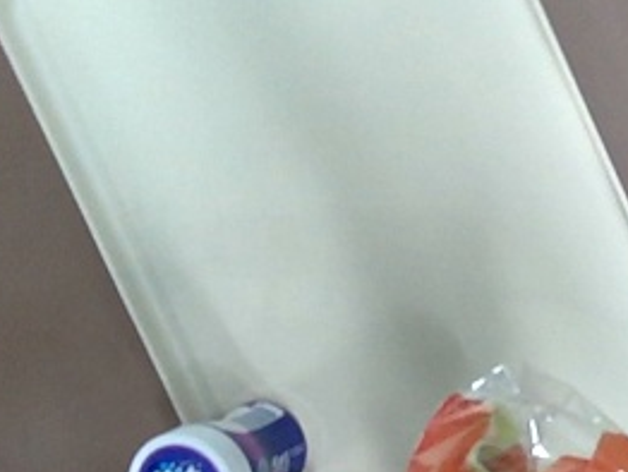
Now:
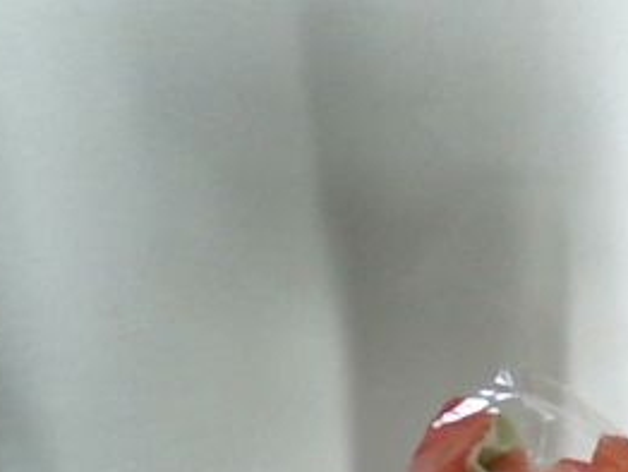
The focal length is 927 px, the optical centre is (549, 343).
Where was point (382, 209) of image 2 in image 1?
[334, 55]
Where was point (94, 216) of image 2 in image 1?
[178, 133]
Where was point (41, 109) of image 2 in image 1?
[129, 83]
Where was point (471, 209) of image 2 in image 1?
[384, 33]
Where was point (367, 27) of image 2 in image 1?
out of view
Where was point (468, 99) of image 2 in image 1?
out of view
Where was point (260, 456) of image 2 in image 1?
[319, 238]
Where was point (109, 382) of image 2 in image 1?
[219, 229]
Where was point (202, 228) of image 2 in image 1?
[239, 113]
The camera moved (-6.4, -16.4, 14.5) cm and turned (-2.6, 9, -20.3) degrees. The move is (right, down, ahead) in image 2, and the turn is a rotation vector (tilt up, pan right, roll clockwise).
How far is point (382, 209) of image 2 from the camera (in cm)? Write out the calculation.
In image 1: (334, 55)
Lens distortion: small
With the camera's turn undone = (334, 55) rotated by (2.6, -9, 20.3) degrees = (302, -91)
Shift in y = -91 − 209 = -300 px
Pixels from centre = -91 − 343 = -434 px
Depth = (focal length × move down − pixels from centre × move ahead) / shift = (927 × (-16.4) − (-434) × 14.5) / (-300) = (-15202.8 − (-6293)) / (-300) = -8909.8 / (-300) = 29.7 cm
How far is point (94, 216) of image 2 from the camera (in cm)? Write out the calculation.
In image 1: (178, 133)
Lens distortion: small
With the camera's turn undone = (178, 133) rotated by (2.6, -9, 20.3) degrees = (108, -82)
Shift in y = -82 − 216 = -298 px
Pixels from centre = -82 − 343 = -425 px
Depth = (focal length × move down − pixels from centre × move ahead) / shift = (927 × (-16.4) − (-425) × 14.5) / (-298) = (-15202.8 − (-6162.5)) / (-298) = -9040.3 / (-298) = 30.3 cm
